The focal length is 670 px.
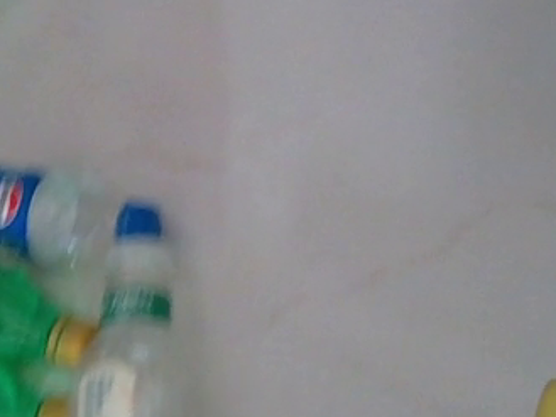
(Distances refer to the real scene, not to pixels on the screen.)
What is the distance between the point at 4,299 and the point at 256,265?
0.484 ft

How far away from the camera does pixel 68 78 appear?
0.491m

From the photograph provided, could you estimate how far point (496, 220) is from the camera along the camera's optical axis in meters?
0.374

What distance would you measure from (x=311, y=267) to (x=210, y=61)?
6.66 inches

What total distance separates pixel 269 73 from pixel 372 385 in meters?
0.210

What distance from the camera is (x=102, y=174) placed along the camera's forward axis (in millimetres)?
449

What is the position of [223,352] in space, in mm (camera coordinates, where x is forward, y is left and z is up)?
(382, 31, -81)

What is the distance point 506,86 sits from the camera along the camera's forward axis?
0.401m

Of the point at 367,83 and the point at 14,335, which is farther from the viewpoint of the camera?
the point at 367,83

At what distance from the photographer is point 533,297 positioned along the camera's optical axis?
355 mm

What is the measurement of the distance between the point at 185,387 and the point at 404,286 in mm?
134

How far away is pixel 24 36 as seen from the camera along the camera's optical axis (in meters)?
0.521

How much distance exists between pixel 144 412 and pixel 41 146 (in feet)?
0.775

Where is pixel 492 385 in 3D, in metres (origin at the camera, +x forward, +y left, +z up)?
(0.344, -0.104, -0.086)

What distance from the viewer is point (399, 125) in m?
0.408

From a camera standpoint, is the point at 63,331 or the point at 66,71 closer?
the point at 63,331

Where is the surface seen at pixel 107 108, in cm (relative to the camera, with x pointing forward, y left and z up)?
(47.0, 12.4, 7.3)

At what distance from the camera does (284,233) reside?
1.312ft

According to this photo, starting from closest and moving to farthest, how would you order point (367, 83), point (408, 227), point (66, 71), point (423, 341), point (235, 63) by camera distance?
point (423, 341), point (408, 227), point (367, 83), point (235, 63), point (66, 71)

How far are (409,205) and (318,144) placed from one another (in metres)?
0.068

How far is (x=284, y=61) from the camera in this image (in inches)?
17.57

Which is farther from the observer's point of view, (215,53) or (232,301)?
(215,53)

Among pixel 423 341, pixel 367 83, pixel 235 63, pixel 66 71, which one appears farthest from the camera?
pixel 66 71
